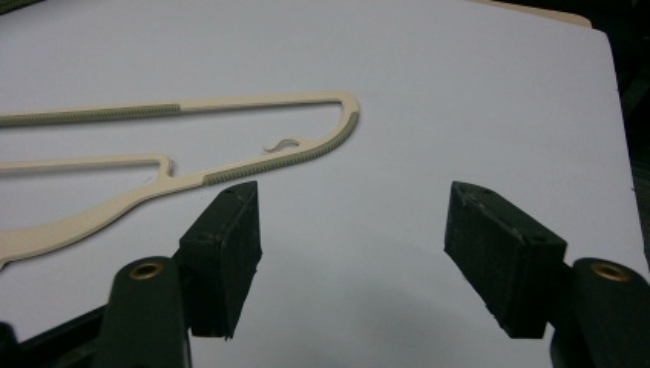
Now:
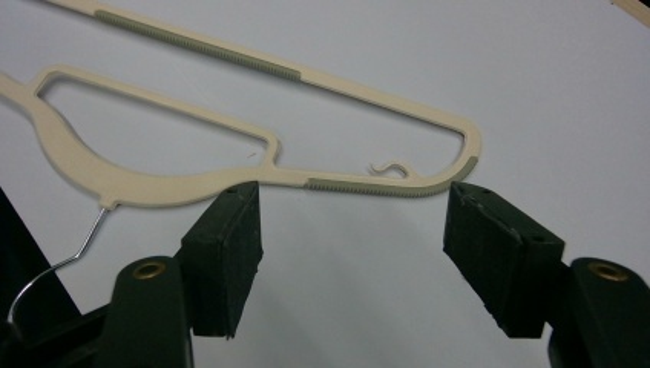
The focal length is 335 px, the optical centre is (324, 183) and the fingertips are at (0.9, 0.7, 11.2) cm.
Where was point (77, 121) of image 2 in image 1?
out of view
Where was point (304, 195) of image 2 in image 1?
[205, 192]
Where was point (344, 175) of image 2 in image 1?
[239, 162]
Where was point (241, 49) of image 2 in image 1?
[120, 107]
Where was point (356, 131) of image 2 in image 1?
[243, 129]
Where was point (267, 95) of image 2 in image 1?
[152, 131]
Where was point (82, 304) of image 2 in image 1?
out of view
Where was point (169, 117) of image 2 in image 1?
[56, 176]
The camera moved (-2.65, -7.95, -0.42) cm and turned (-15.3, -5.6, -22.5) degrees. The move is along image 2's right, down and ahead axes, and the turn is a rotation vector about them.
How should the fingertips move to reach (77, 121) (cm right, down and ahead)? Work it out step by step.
Match in image 1: out of view, so can't triangulate
Depth ≈ 20.3 cm
Right of the camera ≈ -15.2 cm
Down from the camera ≈ -3.8 cm
Offset = (right, down, depth) − fingertips = (-15.2, -3.8, 20.3) − (0.9, 0.7, 11.2) = (-16.1, -4.5, 9.1) cm
If I closed now, would that point be between the fingertips? no
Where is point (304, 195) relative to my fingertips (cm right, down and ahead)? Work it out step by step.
Match in image 1: (205, 192)
Lens distortion: small
Corrected for the turn = (205, 192) rotated by (15.3, 5.6, 22.5) degrees = (259, 63)
Disparity in y = 63 − 195 = -132 px
Pixels from centre = 63 − 183 = -120 px
Depth = (focal length × move down − pixels from centre × move ahead) ÷ disparity = (335 × (-7.95) − (-120) × (-0.42)) ÷ (-132) = (-2663.25 − 50.4) ÷ (-132) = -2713.65 ÷ (-132) = 20.6 cm
Right of the camera = (x − centre x) × depth ÷ focal length = (304 − 324) × 20.6 ÷ 335 = -1.2 cm
Down from the camera = (y − centre y) × depth ÷ focal length = (195 − 183) × 20.6 ÷ 335 = 0.7 cm
Offset = (right, down, depth) − fingertips = (-1.2, 0.7, 20.6) − (0.9, 0.7, 11.2) = (-2.1, 0.0, 9.4) cm
If I closed now, would that point be between the fingertips? no
